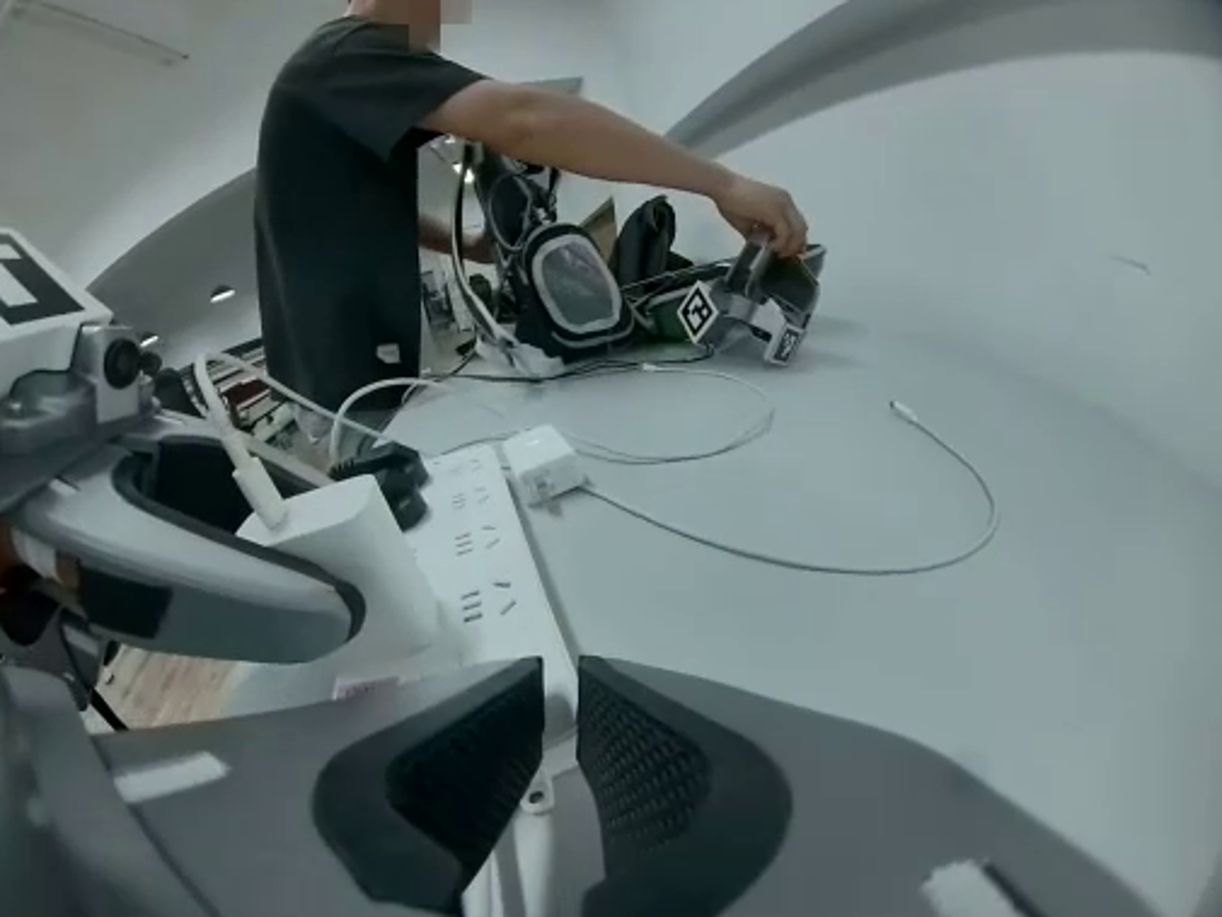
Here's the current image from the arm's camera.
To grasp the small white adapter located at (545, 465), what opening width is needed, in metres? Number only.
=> 0.043
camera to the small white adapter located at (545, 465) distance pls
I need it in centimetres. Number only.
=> 24.5
